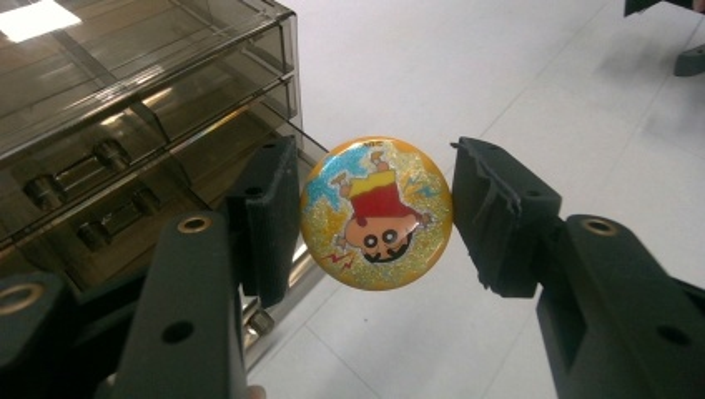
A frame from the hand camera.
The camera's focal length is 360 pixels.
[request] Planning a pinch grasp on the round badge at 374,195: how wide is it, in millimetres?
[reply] 40 mm.
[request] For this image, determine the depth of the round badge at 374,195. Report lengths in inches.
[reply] 3.7 in.
